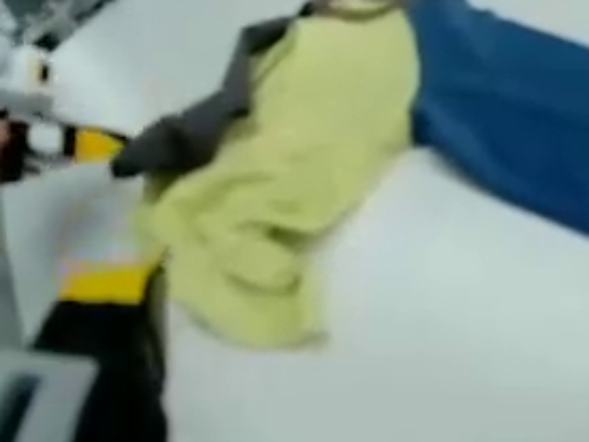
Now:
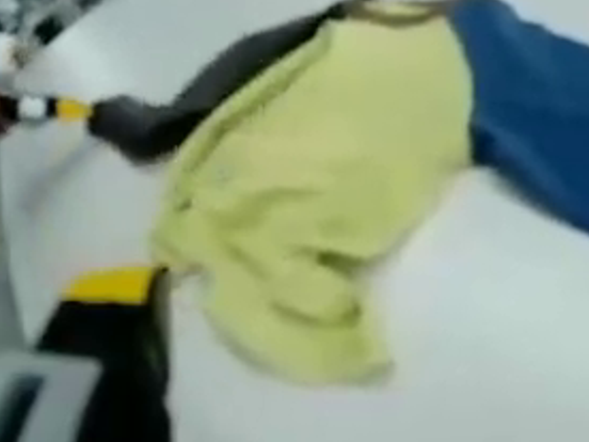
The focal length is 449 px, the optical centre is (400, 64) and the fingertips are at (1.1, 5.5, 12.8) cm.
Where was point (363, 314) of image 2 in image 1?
[302, 284]
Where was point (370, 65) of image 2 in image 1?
[329, 58]
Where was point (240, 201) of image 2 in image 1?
[203, 188]
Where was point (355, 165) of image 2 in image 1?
[305, 151]
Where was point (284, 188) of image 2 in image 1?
[241, 175]
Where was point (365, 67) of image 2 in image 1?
[325, 60]
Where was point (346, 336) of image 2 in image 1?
[286, 304]
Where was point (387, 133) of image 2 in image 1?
[337, 120]
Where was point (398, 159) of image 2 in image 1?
[343, 143]
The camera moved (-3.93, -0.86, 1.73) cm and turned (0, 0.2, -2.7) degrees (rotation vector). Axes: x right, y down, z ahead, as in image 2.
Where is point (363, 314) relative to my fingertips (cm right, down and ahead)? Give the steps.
Same point in image 1: (302, 284)
Lens distortion: too large to triangulate
Depth by eye ≈ 19.8 cm
Right of the camera ≈ -1.9 cm
Down from the camera ≈ 12.4 cm
From the fingertips = (right, down, depth) - fingertips = (-1.9, 12.4, 19.8) - (1.1, 5.5, 12.8) = (-3.0, 6.9, 7.0) cm
Is that point where the fingertips would close? no
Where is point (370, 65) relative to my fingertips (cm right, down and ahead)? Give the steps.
Same point in image 1: (329, 58)
Lens distortion: small
Without the rotation = (329, 58) rotated by (0, -0.2, 2.7) degrees = (328, 55)
Parallax in x = 328 - 370 = -42 px
Pixels from centre = 328 - 400 = -72 px
Depth = (focal length * move right - pixels from centre * move ahead) / parallax = (449 * (-3.93) - (-72) * 1.73) / (-42) = (-1764.57 - (-124.56)) / (-42) = -1640.01 / (-42) = 39.0 cm
Right of the camera = (x - centre x) * depth / focal length = (370 - 400) * 39.0 / 449 = -2.6 cm
Down from the camera = (y - centre y) * depth / focal length = (65 - 64) * 39.0 / 449 = 0.1 cm
From the fingertips = (right, down, depth) - fingertips = (-2.6, 0.1, 39.0) - (1.1, 5.5, 12.8) = (-3.7, -5.4, 26.2) cm
Is that point where the fingertips would close? no
